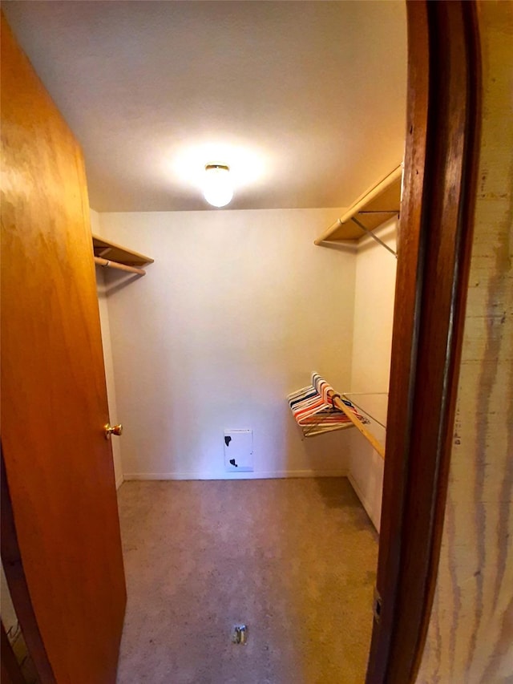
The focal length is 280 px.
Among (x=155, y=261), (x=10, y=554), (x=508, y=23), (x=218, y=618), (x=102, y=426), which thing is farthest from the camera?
(x=155, y=261)

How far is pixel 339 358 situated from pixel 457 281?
2.04 metres

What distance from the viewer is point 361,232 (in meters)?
2.06

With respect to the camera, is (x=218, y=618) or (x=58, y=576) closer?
(x=58, y=576)

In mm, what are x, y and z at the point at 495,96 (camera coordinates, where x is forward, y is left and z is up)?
(395, -336, 344)

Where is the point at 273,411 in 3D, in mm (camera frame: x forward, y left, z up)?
(2455, -150, -609)

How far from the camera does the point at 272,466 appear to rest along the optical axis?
252cm

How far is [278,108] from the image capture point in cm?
107

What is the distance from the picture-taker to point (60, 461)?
2.61 feet

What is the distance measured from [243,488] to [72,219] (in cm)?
226

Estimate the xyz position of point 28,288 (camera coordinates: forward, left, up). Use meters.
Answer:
(0.68, 0.55, 0.13)

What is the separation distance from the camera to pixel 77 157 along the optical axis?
1.02 meters

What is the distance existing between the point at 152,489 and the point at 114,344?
50.1 inches

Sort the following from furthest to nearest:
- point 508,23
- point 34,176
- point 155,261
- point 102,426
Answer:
point 155,261
point 102,426
point 34,176
point 508,23

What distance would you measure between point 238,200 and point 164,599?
2465 millimetres

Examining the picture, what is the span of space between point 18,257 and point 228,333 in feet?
5.71

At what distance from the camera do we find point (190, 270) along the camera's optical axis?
2266mm

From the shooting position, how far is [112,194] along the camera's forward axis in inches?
72.7

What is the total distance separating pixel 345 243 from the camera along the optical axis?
2.25 metres

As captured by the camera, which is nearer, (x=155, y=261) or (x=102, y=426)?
(x=102, y=426)

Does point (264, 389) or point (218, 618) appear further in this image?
point (264, 389)

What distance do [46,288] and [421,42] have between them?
928 millimetres

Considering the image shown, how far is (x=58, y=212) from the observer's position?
84 centimetres
